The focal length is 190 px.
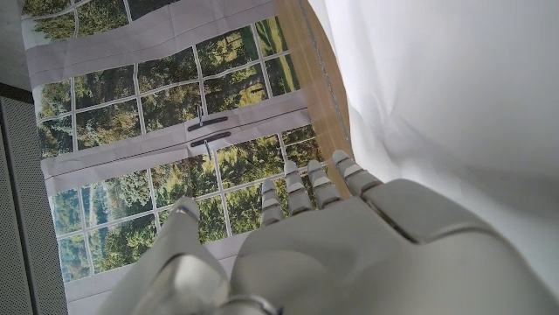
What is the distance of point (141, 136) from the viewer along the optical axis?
588mm

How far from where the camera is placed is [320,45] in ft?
0.956

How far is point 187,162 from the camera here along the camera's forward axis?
57.3cm

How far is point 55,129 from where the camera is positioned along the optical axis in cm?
59.0

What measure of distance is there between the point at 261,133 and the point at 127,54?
518 millimetres

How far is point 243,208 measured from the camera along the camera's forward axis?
551 mm

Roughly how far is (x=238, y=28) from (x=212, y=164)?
1.337 feet

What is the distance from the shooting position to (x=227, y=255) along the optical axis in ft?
1.769

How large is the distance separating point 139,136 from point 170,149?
105 mm

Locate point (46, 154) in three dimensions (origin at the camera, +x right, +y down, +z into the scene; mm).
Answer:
(-678, -21, 576)

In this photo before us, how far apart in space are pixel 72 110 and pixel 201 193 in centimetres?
47.6

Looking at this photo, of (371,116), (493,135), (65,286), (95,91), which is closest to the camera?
(493,135)

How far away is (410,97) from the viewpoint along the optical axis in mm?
115

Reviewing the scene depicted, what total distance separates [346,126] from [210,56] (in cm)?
52.4

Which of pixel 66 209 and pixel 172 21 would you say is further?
pixel 172 21

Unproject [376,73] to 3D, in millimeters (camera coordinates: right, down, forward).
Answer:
(72, -58, 139)

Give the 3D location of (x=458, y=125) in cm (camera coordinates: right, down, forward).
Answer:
(8.7, -1.6, 9.2)

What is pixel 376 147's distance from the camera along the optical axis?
0.640 ft

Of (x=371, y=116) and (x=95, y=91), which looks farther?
(x=95, y=91)

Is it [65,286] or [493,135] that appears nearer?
[493,135]

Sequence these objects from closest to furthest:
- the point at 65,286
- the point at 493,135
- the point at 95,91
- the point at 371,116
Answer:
the point at 493,135 → the point at 371,116 → the point at 65,286 → the point at 95,91

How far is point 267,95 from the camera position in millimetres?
590

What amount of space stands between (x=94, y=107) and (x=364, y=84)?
78.1 cm
